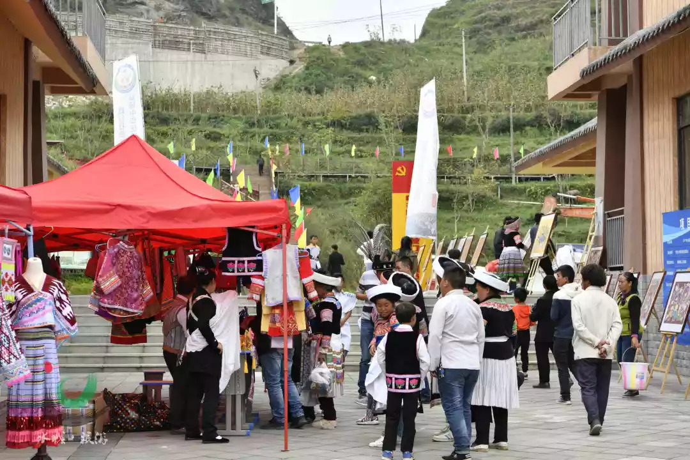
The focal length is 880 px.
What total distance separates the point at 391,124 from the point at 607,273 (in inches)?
1644

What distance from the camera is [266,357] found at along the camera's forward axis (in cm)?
941

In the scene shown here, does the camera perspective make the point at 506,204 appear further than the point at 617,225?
Yes

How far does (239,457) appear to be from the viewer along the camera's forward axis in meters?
7.78

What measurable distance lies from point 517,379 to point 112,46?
6279cm

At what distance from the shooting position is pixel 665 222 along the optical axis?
46.6 ft

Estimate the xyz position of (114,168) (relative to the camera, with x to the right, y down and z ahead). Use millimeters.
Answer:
(-2478, -655, 9430)

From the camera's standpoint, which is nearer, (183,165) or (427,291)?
(427,291)

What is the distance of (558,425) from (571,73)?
9921mm

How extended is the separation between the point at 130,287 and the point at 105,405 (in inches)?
50.3

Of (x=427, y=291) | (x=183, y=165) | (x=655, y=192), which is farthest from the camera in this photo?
(x=183, y=165)

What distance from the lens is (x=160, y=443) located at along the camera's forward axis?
8.66 meters

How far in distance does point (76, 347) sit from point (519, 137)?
143ft

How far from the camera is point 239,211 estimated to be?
8500mm

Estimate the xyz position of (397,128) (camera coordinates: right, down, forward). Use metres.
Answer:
(3.48, -6.81, 58.75)

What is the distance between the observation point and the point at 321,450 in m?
8.22

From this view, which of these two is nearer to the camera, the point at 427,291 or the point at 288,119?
the point at 427,291

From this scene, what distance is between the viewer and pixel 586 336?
27.8 feet

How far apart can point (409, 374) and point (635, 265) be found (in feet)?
31.3

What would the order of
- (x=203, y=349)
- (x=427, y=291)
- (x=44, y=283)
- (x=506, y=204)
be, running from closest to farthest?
1. (x=44, y=283)
2. (x=203, y=349)
3. (x=427, y=291)
4. (x=506, y=204)

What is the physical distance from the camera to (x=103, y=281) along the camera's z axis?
9.21m

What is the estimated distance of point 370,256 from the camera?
737 inches

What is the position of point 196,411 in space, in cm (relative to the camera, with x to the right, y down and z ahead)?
(-148, 182, 878)
